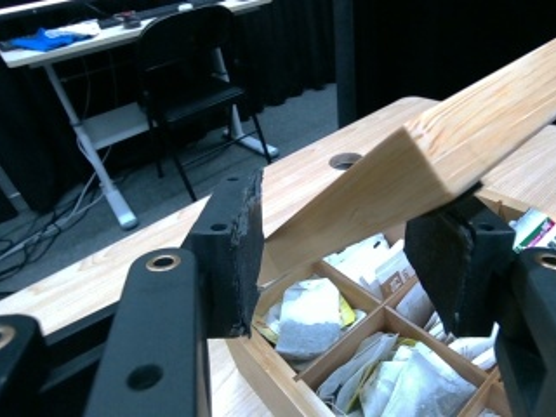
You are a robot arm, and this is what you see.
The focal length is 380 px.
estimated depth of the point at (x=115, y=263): 17.2 in
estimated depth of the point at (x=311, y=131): 92.1 in
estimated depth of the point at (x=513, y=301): 2.9 in
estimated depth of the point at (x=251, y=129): 95.8 in
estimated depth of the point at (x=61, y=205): 79.7 in
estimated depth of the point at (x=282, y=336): 9.2 in
